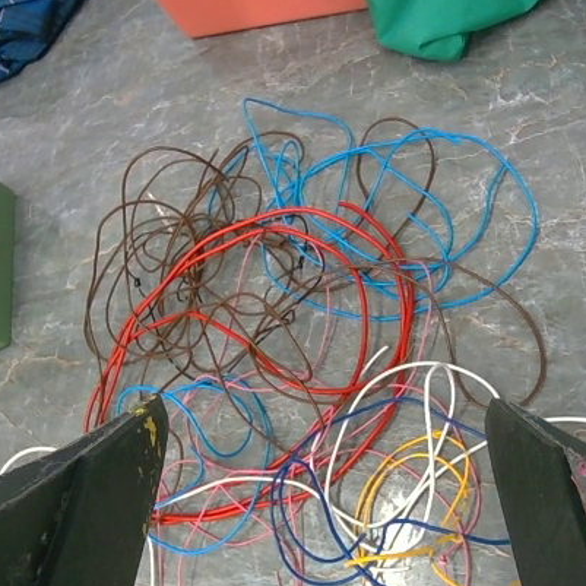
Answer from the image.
Question: Relative to the green garment at pixel (425,21), is the camera's pointing error a leftward one?
Answer: Yes

Question: Which side edge of the frame is the green garment at pixel (425,21) closest to: right or left?
Answer: Right

